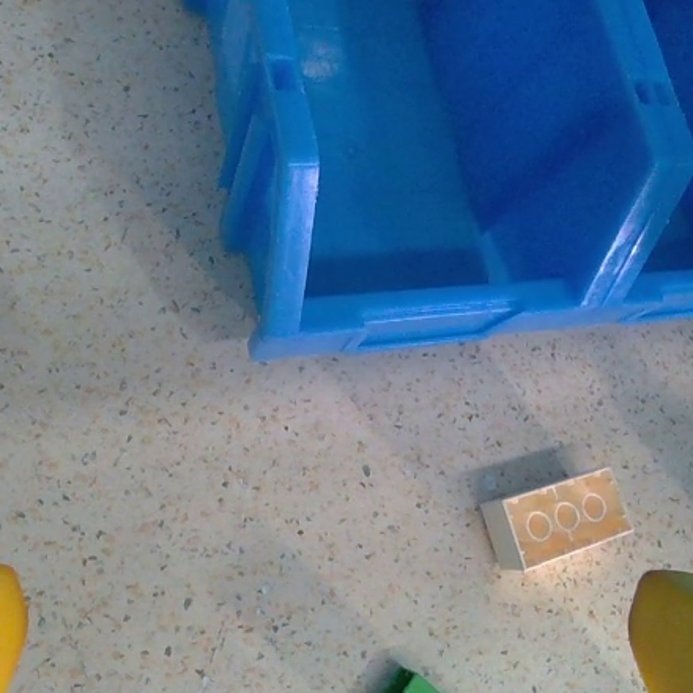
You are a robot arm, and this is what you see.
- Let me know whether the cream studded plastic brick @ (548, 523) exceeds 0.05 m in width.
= No
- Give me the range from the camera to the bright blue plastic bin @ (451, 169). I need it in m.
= 0.334
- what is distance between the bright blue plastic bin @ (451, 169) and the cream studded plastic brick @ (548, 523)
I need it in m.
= 0.191
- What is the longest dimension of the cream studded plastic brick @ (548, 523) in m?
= 0.065
